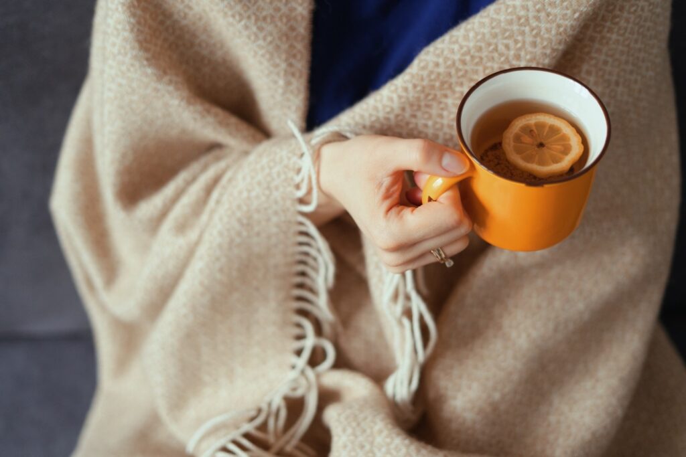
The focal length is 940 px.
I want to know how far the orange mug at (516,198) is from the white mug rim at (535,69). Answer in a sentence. I'd say 8.1 centimetres.
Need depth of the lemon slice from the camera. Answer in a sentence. I'd estimate 52.8 centimetres.
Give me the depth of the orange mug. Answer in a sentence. It's about 50.4 centimetres away.
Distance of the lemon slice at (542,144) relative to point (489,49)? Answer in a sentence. I get 8.5 centimetres.
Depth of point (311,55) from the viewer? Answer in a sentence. Its depth is about 65.7 centimetres.
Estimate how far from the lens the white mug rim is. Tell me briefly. Looks like 53.1 centimetres.
